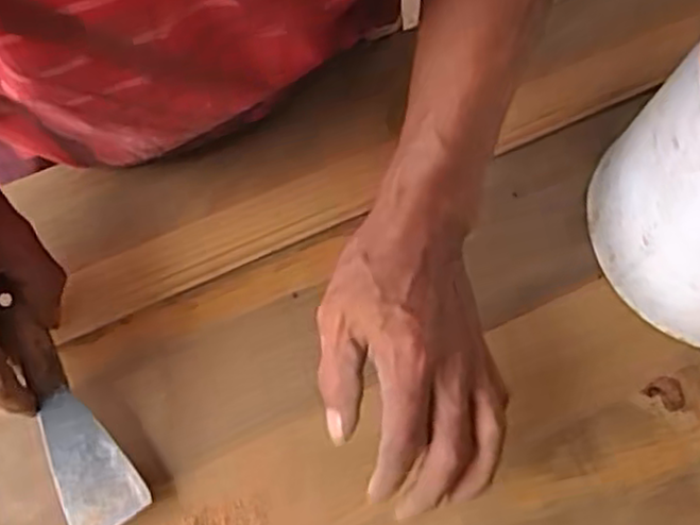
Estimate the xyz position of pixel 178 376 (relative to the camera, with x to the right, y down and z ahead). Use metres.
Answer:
(-0.107, 0.070, 0.474)

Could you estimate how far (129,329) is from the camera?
1.594 ft

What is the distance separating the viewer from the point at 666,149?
0.394 metres

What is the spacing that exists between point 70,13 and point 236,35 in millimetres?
72

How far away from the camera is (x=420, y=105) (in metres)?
0.391

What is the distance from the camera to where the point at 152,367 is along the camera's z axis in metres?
0.475

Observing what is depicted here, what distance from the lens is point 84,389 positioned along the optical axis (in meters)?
0.468

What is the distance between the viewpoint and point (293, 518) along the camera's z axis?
457 mm

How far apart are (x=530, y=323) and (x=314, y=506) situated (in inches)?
7.15

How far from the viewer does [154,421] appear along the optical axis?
46.8cm

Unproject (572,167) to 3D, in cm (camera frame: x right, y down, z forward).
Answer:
(16.0, -6.9, 53.0)

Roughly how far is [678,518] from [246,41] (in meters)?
0.383

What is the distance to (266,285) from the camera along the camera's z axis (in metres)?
0.499

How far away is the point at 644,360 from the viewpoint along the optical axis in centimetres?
49.0

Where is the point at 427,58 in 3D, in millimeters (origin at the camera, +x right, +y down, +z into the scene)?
(41, -108, 388)
